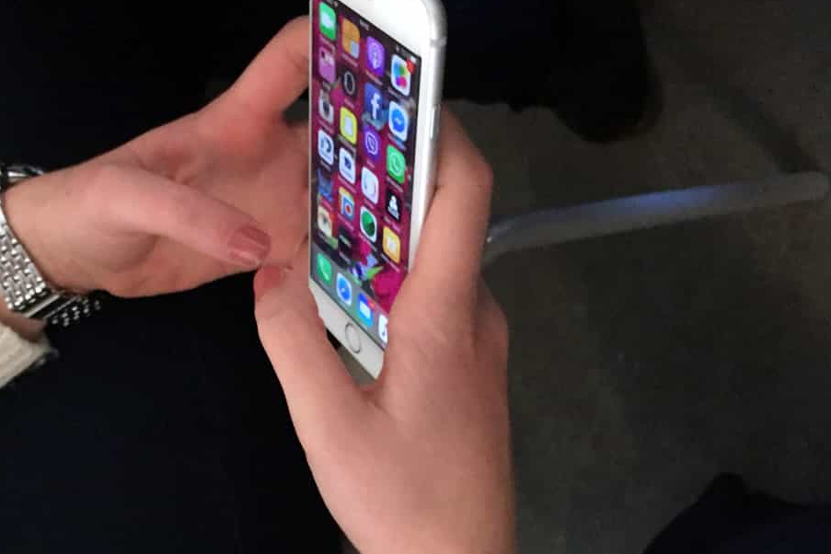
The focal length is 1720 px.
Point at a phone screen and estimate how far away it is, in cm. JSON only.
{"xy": [360, 161], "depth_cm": 55.7}
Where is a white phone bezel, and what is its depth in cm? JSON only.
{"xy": [422, 40], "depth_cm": 50.1}
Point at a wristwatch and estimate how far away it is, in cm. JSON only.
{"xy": [13, 253], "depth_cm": 61.0}
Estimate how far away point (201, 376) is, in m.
0.637
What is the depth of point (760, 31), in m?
0.771
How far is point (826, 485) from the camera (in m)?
0.766
